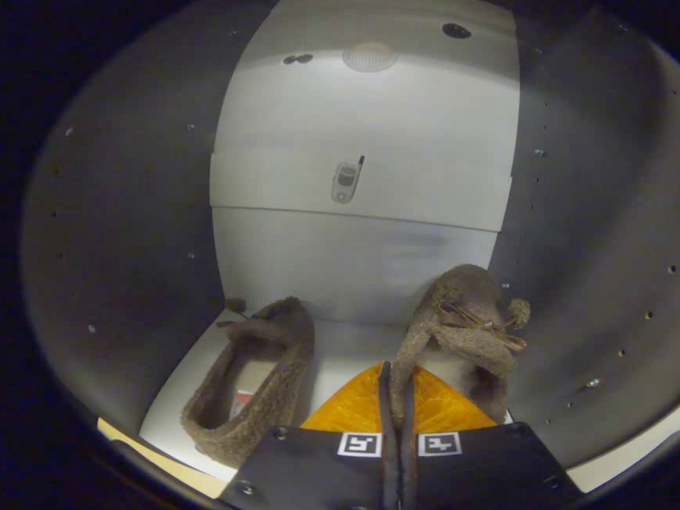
[INFO] the spot at (226,212) distance from lens: 29 cm.
[INFO] the spot at (538,116) distance from lens: 16 cm.
[INFO] the spot at (400,71) distance from lens: 21 cm.
[INFO] the spot at (344,106) distance from lens: 23 cm.
[INFO] the spot at (418,432) distance from lens: 7 cm.
[INFO] the spot at (263,264) distance from lens: 31 cm.
